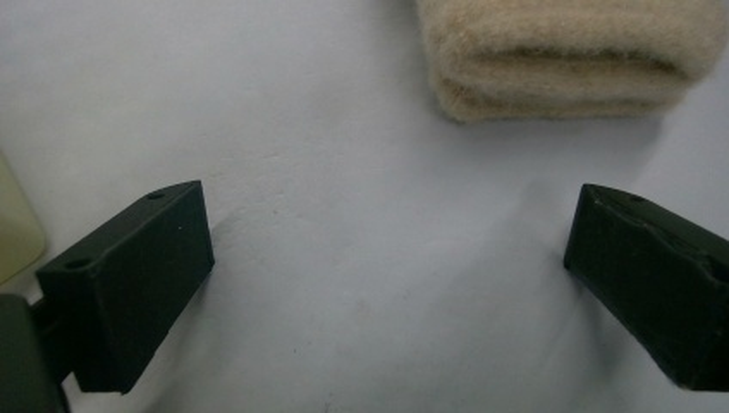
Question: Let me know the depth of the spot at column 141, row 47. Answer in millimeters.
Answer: 126

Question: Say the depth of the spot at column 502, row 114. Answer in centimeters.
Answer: 10.9

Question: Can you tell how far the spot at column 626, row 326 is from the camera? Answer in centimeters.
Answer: 7.1

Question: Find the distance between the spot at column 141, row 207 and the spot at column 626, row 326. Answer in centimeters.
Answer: 9.7

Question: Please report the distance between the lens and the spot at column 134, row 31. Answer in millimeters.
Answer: 128

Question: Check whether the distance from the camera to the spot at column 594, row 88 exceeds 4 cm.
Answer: yes

